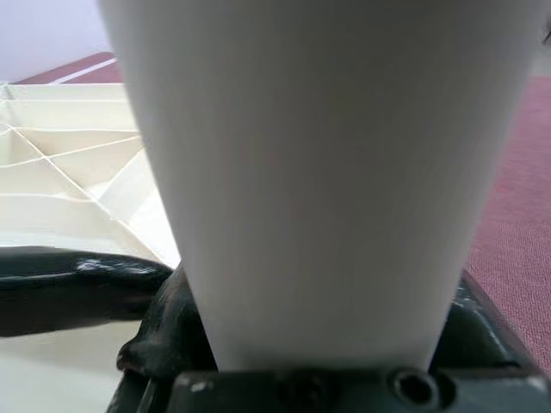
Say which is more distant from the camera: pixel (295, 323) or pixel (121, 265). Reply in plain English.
Looks like pixel (121, 265).
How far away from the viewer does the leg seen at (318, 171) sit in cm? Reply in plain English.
About 4.8 cm.
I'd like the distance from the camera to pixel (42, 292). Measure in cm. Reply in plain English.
That's 8.5 cm.
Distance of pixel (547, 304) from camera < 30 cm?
yes
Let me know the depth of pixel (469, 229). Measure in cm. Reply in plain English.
I'd estimate 5.7 cm.
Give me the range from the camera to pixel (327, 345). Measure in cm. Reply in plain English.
6.6 cm or so.
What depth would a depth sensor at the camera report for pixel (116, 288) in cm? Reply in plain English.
About 8.8 cm from the camera.
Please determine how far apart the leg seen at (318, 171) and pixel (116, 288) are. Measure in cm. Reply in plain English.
Around 6.6 cm, point to point.
